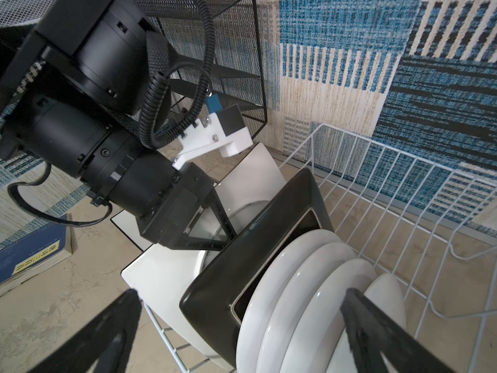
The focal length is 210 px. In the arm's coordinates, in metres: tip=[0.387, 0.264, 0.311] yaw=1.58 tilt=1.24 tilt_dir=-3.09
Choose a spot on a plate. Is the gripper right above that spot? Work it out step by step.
Plate: pixel (279, 273)
Where the gripper would land: (259, 351)
Offset right in the picture ≈ 0.025 m
Offset up in the picture ≈ 0.055 m
Picture right, in the arm's axes = (cos(yaw), sin(yaw)) = (cos(1.58), sin(1.58)) = (-0.009, 1.000)
Picture up, in the arm's axes = (-sin(yaw), cos(yaw)) = (-1.000, -0.009)
Move = offset right × picture right + offset up × picture up = 0.025 × (-0.009, 1.000) + 0.055 × (-1.000, -0.009) = (-0.055, 0.025) m
New position = tip + move = (0.387, 0.264) + (-0.055, 0.025) = (0.332, 0.289) m
Length of the move = √((-0.055)² + 0.025²) = 0.060 m
Lined up (within 0.02 m)? 0.060 ≥ 0.02, so no
